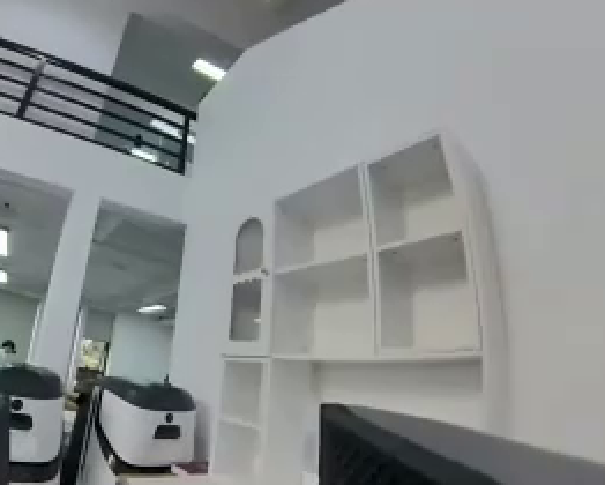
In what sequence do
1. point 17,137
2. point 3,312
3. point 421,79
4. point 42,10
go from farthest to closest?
point 3,312, point 42,10, point 17,137, point 421,79

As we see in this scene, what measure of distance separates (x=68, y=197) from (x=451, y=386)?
2.607 metres

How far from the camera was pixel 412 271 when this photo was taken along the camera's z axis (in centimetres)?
127.1

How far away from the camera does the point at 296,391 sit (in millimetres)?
1325

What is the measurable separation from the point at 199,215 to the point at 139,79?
118.18 inches

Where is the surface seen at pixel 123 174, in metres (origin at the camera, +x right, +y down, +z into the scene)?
(-1.372, -0.557, 2.466)

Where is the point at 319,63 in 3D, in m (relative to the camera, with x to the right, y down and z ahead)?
(0.151, -1.025, 1.987)

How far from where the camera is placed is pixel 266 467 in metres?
1.132

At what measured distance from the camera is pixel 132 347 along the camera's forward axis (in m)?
7.007

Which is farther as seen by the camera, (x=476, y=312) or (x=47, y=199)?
(x=47, y=199)

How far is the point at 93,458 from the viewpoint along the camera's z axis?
1.385 metres

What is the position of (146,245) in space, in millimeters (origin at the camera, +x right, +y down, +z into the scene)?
(-1628, 38, 3457)

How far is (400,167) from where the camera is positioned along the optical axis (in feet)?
4.100

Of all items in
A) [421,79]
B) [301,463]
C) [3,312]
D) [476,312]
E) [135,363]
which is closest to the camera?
[476,312]

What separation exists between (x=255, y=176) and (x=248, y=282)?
0.960 meters

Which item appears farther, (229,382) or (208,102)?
(208,102)

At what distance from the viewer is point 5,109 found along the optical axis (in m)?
2.023

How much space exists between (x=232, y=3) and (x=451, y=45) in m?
4.014

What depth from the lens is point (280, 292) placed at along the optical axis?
1368 millimetres

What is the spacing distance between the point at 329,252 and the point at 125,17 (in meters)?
3.730

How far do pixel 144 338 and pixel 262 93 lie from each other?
673.3 centimetres

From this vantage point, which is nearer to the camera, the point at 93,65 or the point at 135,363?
the point at 93,65

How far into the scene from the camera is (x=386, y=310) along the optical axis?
3.623 feet
